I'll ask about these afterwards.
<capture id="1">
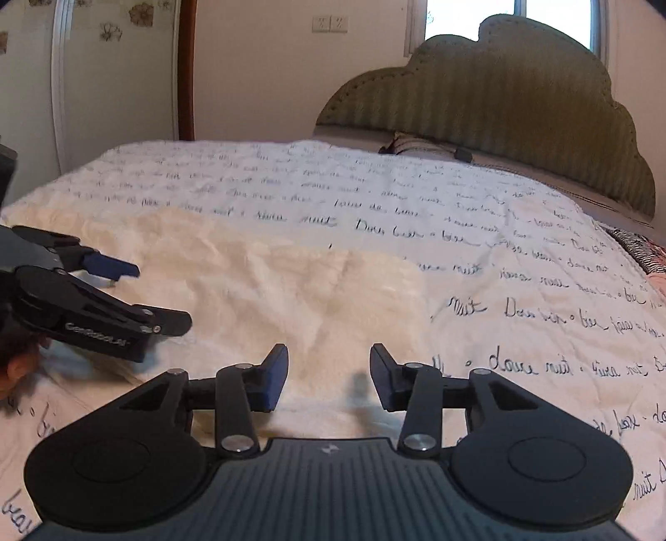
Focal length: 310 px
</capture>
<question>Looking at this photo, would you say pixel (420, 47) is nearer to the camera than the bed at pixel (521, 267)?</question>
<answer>No.</answer>
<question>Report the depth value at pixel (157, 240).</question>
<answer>The camera is 28.2 cm from pixel (157, 240).</answer>
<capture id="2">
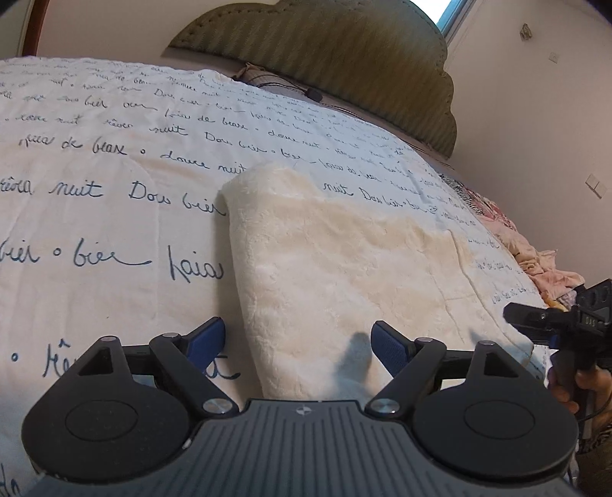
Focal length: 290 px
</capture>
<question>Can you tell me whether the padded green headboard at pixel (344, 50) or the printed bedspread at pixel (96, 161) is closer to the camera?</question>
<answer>The closer one is the printed bedspread.</answer>
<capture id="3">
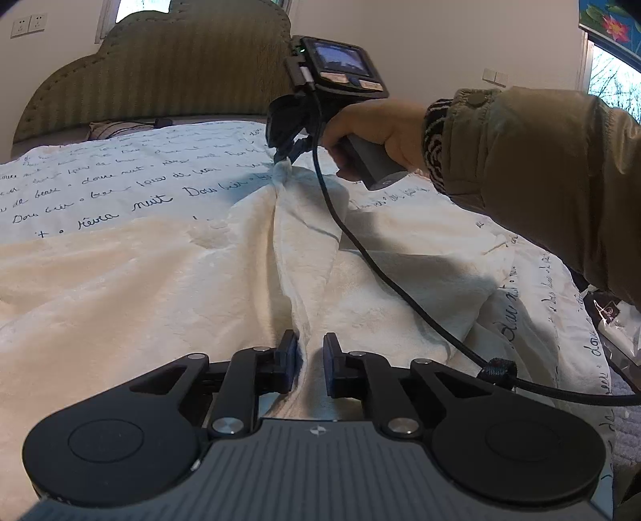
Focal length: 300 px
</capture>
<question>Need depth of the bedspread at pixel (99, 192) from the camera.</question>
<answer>Approximately 26.5 cm.</answer>
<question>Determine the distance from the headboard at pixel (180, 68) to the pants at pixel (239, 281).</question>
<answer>Straight line: 154.8 cm.</answer>
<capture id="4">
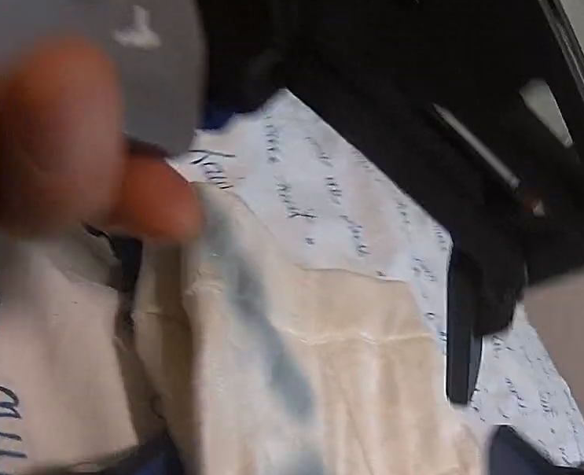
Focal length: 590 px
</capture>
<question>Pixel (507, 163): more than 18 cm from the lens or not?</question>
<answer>No.</answer>
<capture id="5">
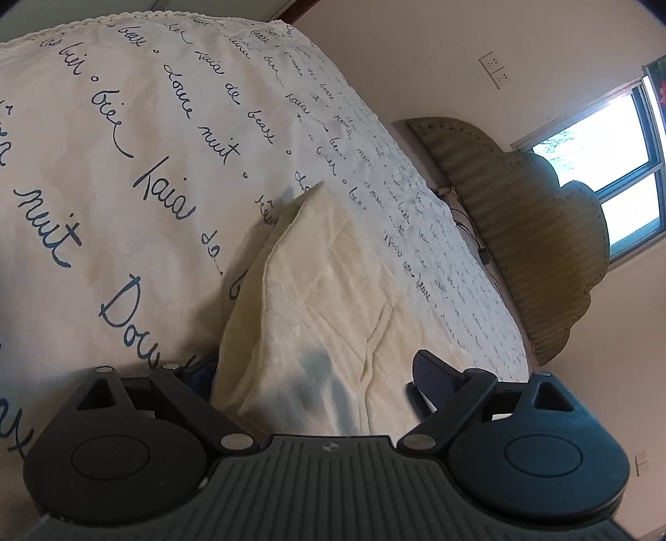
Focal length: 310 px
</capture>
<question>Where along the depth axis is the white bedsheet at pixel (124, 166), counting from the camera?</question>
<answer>I'd say 13.2 cm.</answer>
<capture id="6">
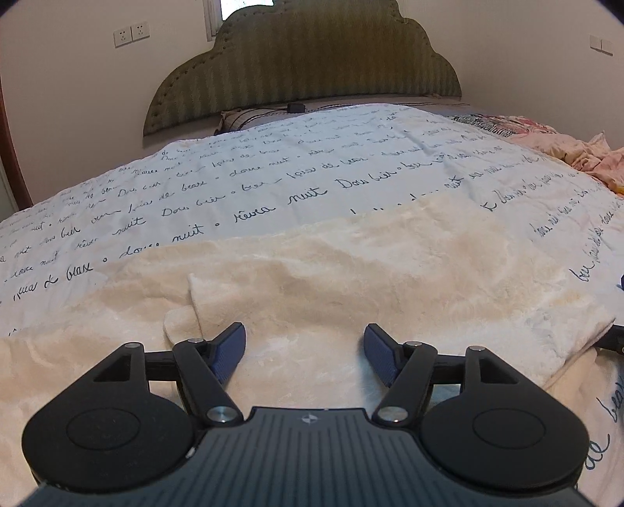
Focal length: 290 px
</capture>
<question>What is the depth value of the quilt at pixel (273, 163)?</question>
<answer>It's roughly 40.4 cm from the lens.</answer>
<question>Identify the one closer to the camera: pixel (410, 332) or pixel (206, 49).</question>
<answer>I'd say pixel (410, 332).</answer>
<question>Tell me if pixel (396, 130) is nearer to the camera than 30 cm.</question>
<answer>No.</answer>
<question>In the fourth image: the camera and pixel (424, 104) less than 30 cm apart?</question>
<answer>Yes.</answer>
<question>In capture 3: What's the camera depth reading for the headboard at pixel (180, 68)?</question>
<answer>It's about 114.3 cm away.</answer>
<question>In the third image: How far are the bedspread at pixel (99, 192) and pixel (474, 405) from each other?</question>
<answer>Roughly 37.3 cm.</answer>
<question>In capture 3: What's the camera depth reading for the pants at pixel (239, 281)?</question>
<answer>Its depth is about 16.8 cm.</answer>
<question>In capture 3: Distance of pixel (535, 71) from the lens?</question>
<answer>Pixel (535, 71) sits about 130.7 cm away.</answer>
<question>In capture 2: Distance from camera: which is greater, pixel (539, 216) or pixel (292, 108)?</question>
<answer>Pixel (539, 216), I'd say.</answer>
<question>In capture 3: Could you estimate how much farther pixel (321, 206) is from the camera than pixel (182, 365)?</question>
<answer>That's about 18.8 cm.</answer>
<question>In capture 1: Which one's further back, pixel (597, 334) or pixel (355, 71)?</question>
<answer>The farther one is pixel (355, 71).</answer>
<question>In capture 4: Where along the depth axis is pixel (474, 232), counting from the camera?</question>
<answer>Approximately 12.8 cm.</answer>
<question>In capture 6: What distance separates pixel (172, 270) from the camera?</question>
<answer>The camera is 19.1 cm from pixel (172, 270).</answer>
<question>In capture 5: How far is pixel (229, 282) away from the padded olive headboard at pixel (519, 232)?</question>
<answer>Approximately 180.6 cm.</answer>
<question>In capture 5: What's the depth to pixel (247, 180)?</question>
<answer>The depth is 20.6 cm.</answer>
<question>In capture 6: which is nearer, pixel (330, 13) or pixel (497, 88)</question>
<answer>Pixel (330, 13) is nearer the lens.</answer>
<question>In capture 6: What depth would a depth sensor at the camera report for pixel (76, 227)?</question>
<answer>Its depth is about 31.8 cm.</answer>
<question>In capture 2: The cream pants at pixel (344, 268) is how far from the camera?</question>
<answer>About 19.9 cm.</answer>
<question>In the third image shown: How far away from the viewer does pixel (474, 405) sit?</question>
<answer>Roughly 6.2 cm from the viewpoint.</answer>
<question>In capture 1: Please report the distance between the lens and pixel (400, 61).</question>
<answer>125.5 cm from the camera.</answer>
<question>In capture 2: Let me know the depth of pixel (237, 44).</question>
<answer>Approximately 108.9 cm.</answer>
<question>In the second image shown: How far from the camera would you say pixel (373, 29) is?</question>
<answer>That's 119.5 cm.</answer>
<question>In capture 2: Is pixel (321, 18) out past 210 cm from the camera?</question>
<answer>No.</answer>
